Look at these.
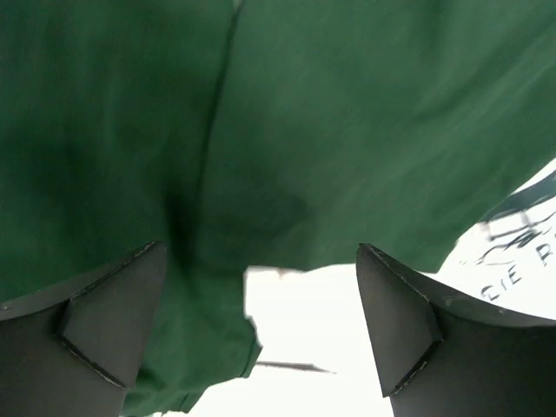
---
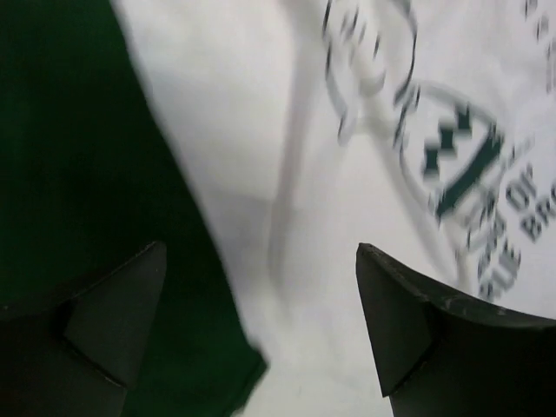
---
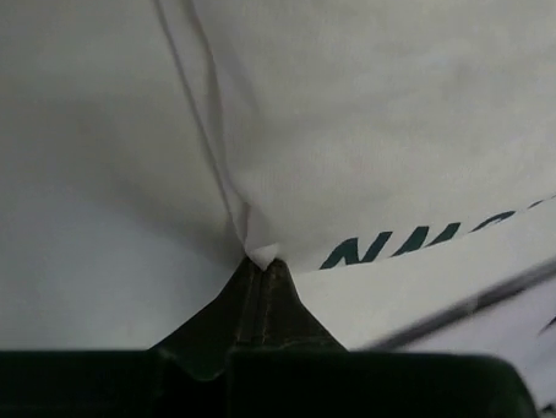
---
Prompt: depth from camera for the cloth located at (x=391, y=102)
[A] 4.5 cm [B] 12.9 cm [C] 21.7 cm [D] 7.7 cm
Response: [B] 12.9 cm

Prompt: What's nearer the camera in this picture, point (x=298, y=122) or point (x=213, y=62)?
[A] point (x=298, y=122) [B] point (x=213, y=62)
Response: [B] point (x=213, y=62)

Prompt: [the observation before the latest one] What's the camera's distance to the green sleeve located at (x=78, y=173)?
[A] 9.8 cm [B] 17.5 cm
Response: [B] 17.5 cm

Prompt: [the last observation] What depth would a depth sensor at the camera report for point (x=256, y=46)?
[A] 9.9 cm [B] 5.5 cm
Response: [A] 9.9 cm

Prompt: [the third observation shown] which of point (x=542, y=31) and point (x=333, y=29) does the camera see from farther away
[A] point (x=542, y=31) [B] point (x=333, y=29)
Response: [A] point (x=542, y=31)

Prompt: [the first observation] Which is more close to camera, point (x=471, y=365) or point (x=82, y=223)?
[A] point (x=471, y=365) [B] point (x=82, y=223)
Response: [A] point (x=471, y=365)

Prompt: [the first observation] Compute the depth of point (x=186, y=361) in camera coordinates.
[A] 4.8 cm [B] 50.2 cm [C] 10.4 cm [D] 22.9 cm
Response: [D] 22.9 cm

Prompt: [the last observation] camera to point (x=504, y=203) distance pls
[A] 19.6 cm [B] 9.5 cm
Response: [A] 19.6 cm

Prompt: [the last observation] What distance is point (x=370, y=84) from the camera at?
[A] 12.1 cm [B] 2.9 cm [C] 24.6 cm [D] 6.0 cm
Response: [A] 12.1 cm

